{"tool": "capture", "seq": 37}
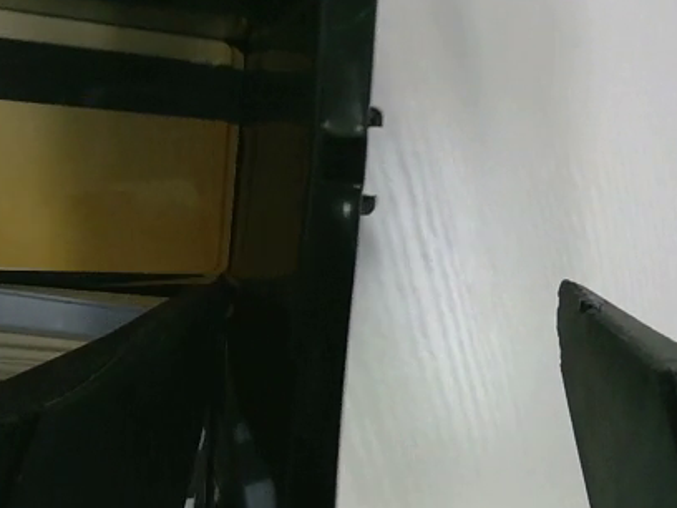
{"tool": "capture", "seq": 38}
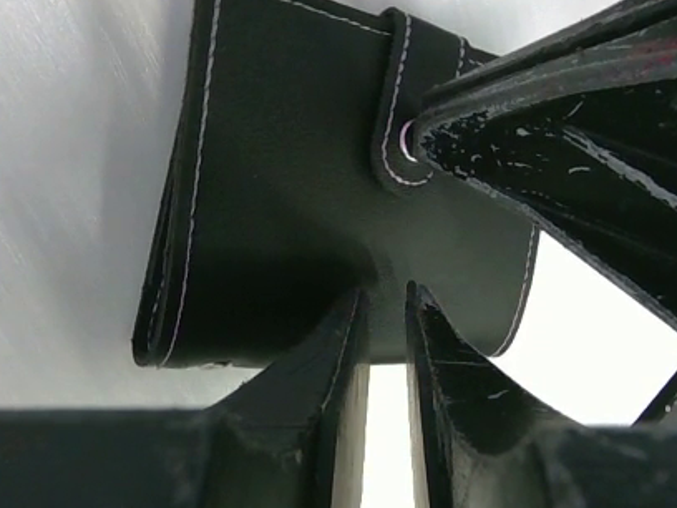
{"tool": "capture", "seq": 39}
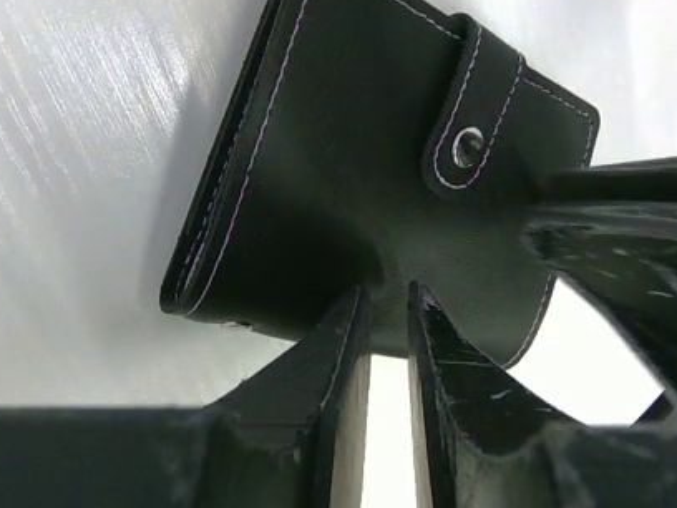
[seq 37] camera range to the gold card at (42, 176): 14.1 cm
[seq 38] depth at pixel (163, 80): 12.7 cm
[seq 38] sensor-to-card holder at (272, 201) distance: 13.6 cm
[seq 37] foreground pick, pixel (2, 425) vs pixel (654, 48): pixel (2, 425)
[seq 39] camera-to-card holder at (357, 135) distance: 13.5 cm
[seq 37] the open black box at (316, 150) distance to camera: 10.7 cm
